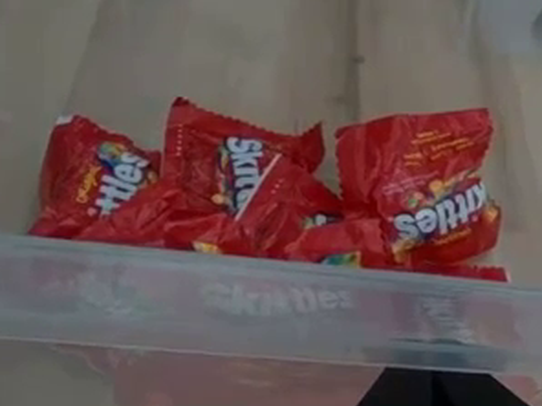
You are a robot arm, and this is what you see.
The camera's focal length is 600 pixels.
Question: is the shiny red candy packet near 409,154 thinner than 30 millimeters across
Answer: No

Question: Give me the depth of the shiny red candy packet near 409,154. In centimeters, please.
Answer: 24.0 centimeters

